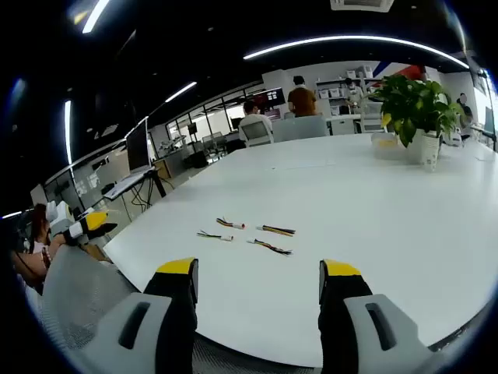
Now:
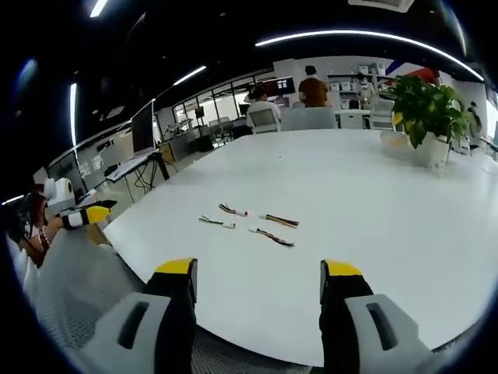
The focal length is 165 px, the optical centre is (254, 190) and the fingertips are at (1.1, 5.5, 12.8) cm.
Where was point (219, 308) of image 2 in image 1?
[221, 316]
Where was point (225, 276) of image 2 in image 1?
[225, 286]
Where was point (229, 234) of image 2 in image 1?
[228, 247]
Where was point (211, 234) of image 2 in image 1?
[209, 247]
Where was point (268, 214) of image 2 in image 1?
[264, 225]
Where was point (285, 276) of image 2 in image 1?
[284, 283]
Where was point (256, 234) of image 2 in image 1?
[254, 244]
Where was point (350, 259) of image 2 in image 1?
[347, 262]
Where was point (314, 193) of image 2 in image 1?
[309, 201]
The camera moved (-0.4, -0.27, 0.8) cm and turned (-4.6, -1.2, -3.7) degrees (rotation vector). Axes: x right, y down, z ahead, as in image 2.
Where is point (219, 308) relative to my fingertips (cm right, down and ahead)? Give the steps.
Match in image 1: (221, 316)
Lens distortion: too large to triangulate
Estimated depth ~ 17.1 cm
Right of the camera ~ -4.7 cm
Down from the camera ~ 15.4 cm
From the fingertips = (right, down, depth) - fingertips = (-4.7, 15.4, 17.1) - (1.1, 5.5, 12.8) = (-5.8, 9.9, 4.3) cm
Would closing now pinch that exact spot? no
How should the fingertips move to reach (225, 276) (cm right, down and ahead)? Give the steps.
Match in image 1: (225, 286)
Lens distortion: too large to triangulate
Estimated depth ~ 21.9 cm
Right of the camera ~ -4.4 cm
Down from the camera ~ 12.8 cm
From the fingertips = (right, down, depth) - fingertips = (-4.4, 12.8, 21.9) - (1.1, 5.5, 12.8) = (-5.5, 7.3, 9.1) cm
Would closing now pinch that exact spot? no
